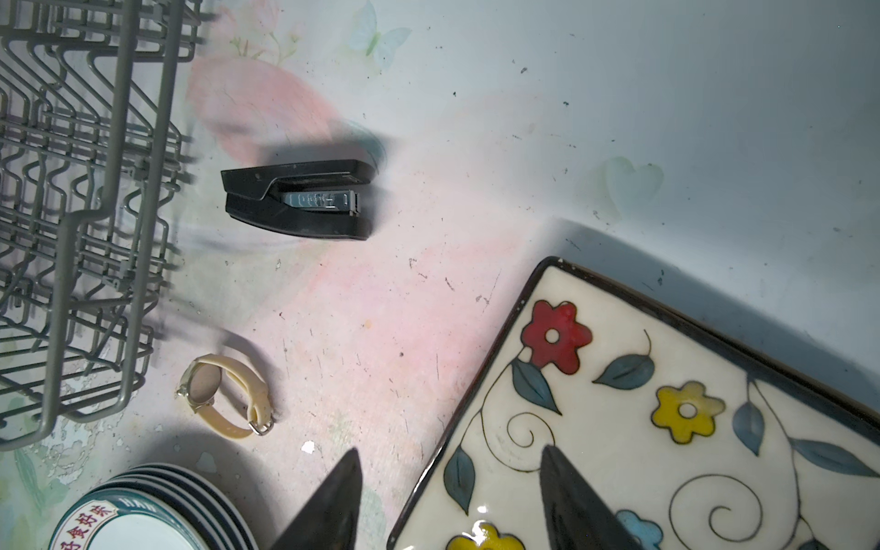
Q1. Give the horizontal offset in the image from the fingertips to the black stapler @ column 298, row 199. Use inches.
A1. Left by 4.0 inches.

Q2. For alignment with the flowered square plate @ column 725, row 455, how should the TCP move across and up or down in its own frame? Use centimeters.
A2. Right by 15.1 centimeters and down by 6.3 centimeters.

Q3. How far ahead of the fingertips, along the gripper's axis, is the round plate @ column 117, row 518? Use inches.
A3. About 2.9 inches.

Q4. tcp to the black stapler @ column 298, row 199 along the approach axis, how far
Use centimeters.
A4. About 14.7 centimeters.

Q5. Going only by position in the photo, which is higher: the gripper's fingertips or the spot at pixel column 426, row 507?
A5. The gripper's fingertips.

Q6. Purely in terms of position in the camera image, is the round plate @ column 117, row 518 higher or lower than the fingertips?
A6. Lower.

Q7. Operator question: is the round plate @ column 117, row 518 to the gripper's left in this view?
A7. Yes.

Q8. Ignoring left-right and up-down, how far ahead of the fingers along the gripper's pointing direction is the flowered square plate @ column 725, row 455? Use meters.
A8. About 0.049 meters.

